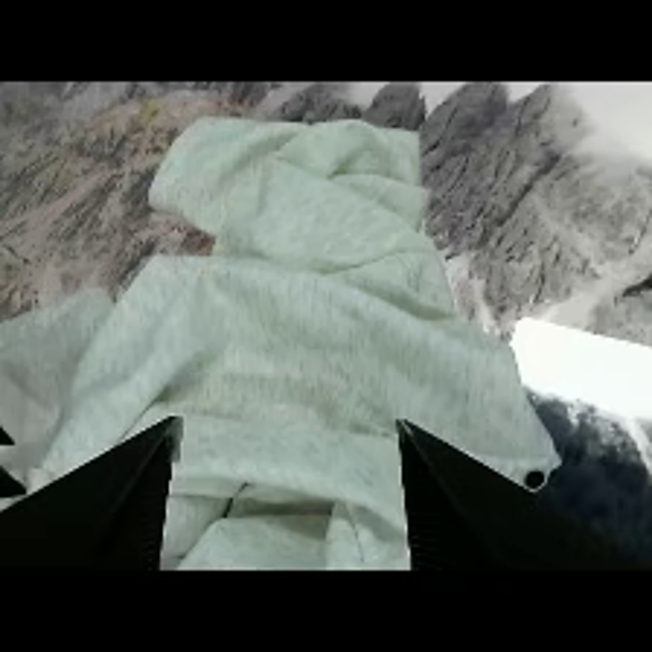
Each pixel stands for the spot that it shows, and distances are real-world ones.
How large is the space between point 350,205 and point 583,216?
182 millimetres

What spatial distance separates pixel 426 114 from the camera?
596 millimetres

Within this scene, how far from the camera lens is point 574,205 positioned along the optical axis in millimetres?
522

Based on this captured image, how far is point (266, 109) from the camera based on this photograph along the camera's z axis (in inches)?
25.72

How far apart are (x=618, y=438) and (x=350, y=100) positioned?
1.251 ft

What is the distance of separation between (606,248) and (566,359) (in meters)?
0.10

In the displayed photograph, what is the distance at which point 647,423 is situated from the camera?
1.465ft

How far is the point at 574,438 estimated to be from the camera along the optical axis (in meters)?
0.46

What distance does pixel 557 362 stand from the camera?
479 mm

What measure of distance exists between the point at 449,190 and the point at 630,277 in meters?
0.16

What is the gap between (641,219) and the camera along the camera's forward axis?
1.649 feet

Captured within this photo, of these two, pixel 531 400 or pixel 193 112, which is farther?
pixel 193 112

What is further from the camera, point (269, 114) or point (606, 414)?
point (269, 114)

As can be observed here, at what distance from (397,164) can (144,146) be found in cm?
26.8

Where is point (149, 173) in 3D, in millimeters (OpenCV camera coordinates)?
(-131, -186, 657)

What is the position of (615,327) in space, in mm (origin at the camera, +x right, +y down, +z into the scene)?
(237, -24, 476)

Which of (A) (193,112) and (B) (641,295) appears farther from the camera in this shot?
(A) (193,112)

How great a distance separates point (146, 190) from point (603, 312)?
0.42m

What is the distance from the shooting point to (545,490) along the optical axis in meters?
0.45

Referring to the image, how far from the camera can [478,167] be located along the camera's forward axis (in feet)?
1.84

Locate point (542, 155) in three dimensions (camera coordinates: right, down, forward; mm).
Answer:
(213, -169, 547)
